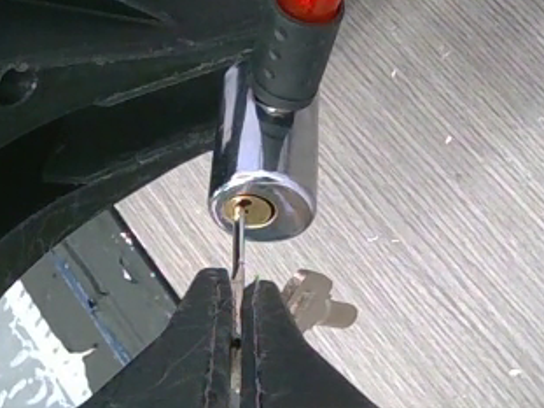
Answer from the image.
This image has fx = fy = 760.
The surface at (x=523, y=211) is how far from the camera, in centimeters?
It's about 28.4 cm away.
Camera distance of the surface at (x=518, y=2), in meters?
The surface at (x=518, y=2) sits about 0.270 m away.
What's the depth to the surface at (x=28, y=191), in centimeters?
18.1 cm.
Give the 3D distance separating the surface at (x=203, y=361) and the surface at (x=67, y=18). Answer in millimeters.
I get 108 mm.
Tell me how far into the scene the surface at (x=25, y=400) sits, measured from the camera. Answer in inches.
Close to 20.2 in.
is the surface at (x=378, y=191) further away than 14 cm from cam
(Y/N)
Y
